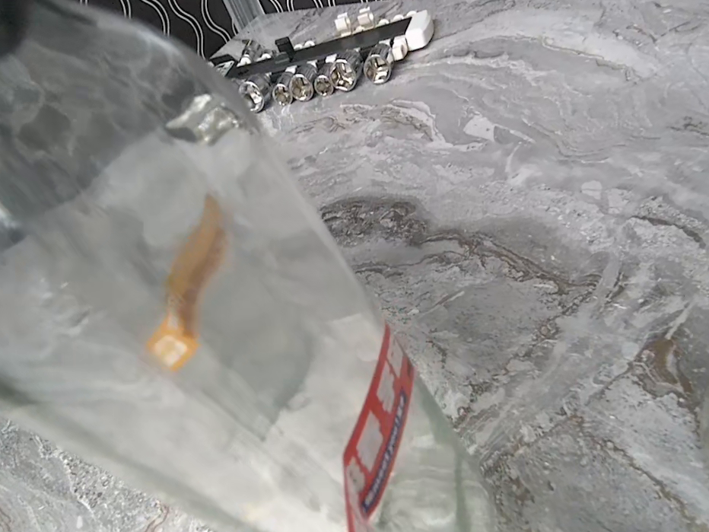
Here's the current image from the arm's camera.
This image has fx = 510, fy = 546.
Question: Report the depth value at the surface at x=47, y=455. Give it in millimeters. A rough figure will do.
Answer: 319 millimeters

Question: Has the surface at x=456, y=266 got more than 100 millimeters of space between it and the camera? Answer yes or no.
Answer: yes

Question: Find the distance between the surface at x=581, y=492 and the camera. Give it in millimeters. A rough figure will do.
Answer: 200 millimeters

